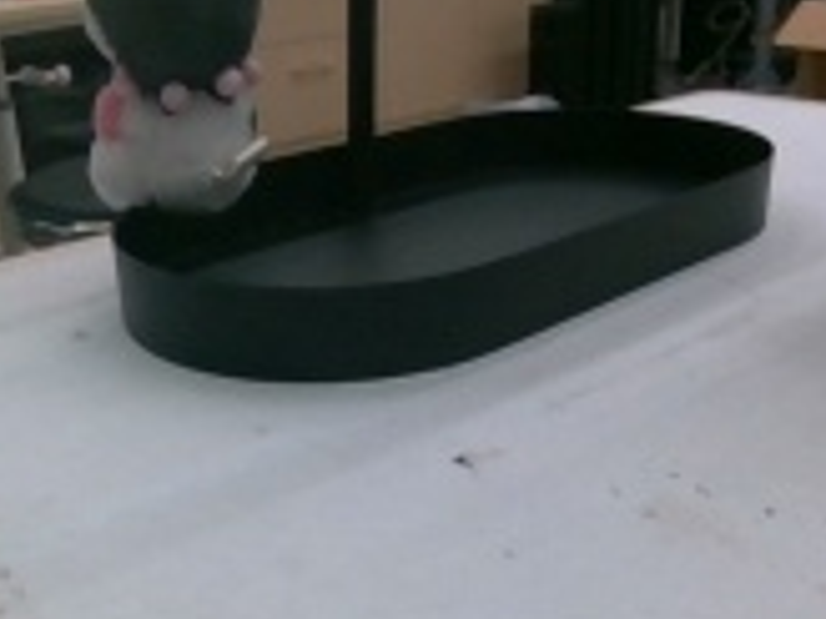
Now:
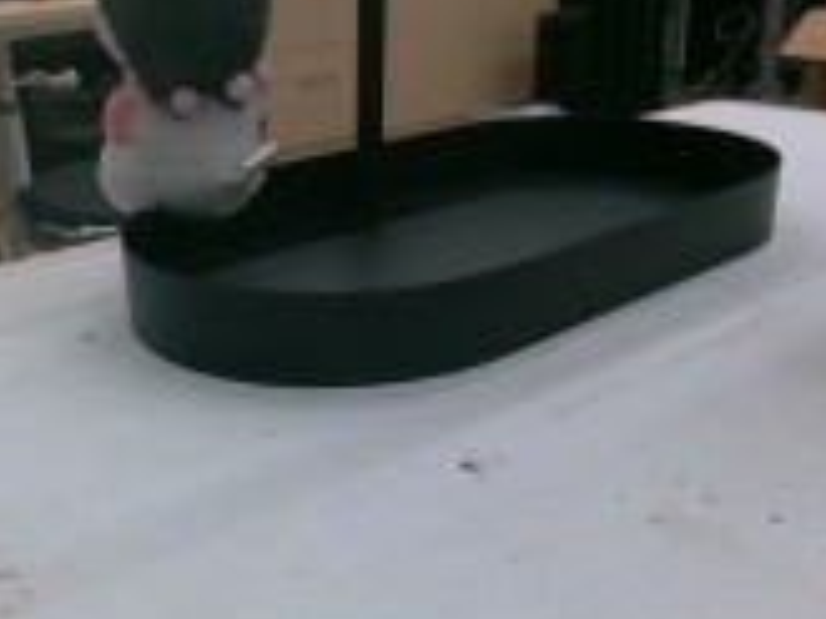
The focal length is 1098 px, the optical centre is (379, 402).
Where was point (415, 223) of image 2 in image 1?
[408, 217]
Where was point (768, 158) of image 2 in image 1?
[760, 148]
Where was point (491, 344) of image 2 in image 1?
[484, 338]
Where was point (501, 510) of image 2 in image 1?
[494, 505]
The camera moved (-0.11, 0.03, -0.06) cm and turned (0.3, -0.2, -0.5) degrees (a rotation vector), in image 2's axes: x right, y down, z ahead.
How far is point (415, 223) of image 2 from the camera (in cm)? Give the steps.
In image 1: (408, 217)
Lens distortion: small
Without the rotation = (408, 217) rotated by (-0.3, 0.2, 0.5) degrees = (413, 223)
Shift in x = 413 - 415 = -2 px, too small to triangulate
Depth by eye: about 47.9 cm
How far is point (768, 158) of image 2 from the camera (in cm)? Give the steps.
In image 1: (760, 148)
Lens distortion: small
Without the rotation = (760, 148) rotated by (-0.3, 0.2, 0.5) degrees = (766, 157)
Shift in x = 766 - 768 = -2 px, too small to triangulate
Depth by eye: about 46.9 cm
